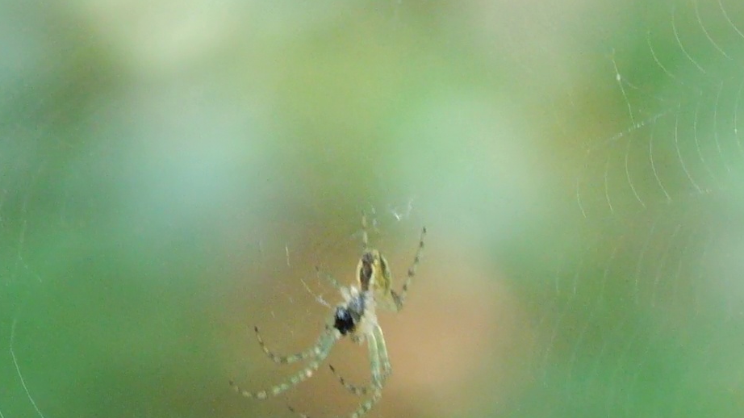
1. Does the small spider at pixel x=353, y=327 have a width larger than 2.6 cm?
nope
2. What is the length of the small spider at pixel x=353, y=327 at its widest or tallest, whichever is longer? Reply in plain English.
That's around 2.0 cm.
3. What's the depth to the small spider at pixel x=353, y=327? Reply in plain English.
Approximately 10.4 cm.
